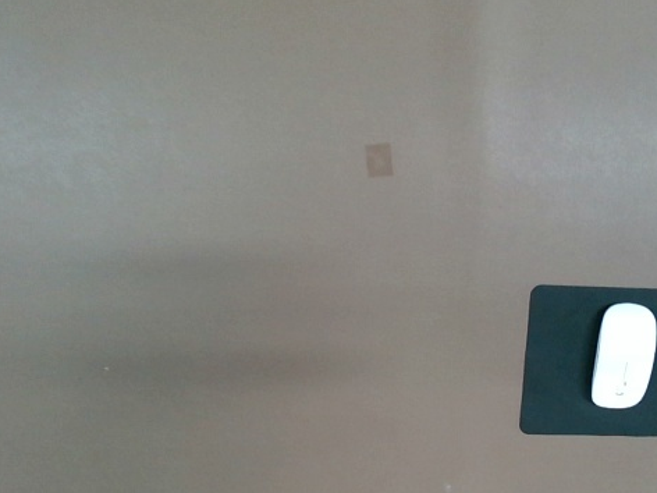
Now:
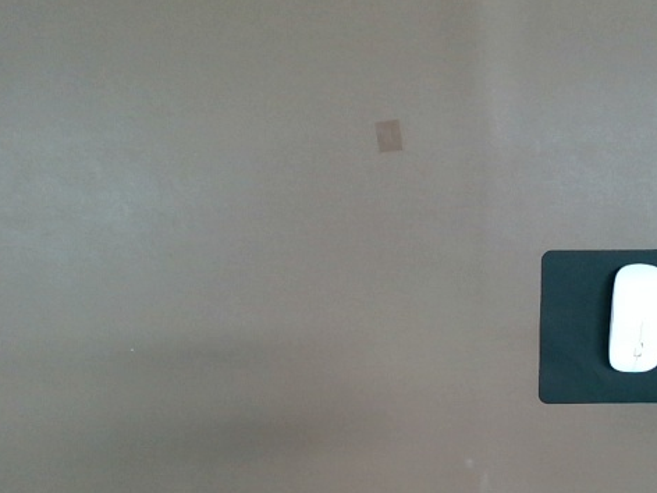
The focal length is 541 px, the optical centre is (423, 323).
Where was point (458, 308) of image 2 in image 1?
[444, 339]
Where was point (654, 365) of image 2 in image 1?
[635, 403]
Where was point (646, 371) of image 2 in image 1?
[627, 407]
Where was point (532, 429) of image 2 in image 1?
[511, 458]
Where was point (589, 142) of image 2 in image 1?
[587, 177]
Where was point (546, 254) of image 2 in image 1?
[536, 288]
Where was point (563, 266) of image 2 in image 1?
[551, 301]
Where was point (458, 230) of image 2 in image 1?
[447, 261]
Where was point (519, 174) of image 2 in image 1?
[513, 207]
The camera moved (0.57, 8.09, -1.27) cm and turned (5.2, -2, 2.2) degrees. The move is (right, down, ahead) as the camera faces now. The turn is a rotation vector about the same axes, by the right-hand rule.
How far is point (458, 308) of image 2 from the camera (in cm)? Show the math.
In image 1: (444, 339)
Lens distortion: small
Corrected for the turn = (444, 339) rotated by (-5.2, 2, -2.2) degrees = (465, 387)
Shift in y = 387 - 308 = 79 px
Pixels from centre = 387 - 323 = 64 px
Depth = (focal length * move down - pixels from centre * move ahead) / shift = (541 * 8.09 - 64 * (-1.27)) / 79 = (4376.69 - (-81.28)) / 79 = 4457.97 / 79 = 56.4 cm
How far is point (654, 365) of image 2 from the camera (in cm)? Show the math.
In image 1: (635, 403)
Lens distortion: small
Corrected for the turn = (635, 403) rotated by (-5.2, 2, -2.2) degrees = (665, 447)
Shift in y = 447 - 365 = 82 px
Pixels from centre = 447 - 323 = 124 px
Depth = (focal length * move down - pixels from centre * move ahead) / shift = (541 * 8.09 - 124 * (-1.27)) / 82 = (4376.69 - (-157.48)) / 82 = 4534.17 / 82 = 55.3 cm
